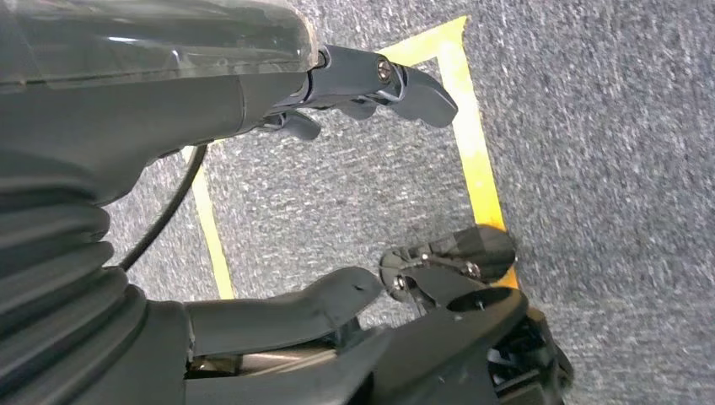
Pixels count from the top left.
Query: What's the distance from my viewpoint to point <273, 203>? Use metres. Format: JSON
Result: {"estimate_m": 0.232}
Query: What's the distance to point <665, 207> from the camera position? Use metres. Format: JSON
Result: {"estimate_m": 0.154}
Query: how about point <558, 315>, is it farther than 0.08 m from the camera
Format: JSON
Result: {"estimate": true}
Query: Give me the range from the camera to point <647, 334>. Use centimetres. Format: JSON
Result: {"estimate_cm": 16.0}
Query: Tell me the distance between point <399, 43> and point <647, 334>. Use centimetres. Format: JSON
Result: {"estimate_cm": 18.2}
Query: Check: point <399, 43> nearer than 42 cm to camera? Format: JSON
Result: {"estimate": true}
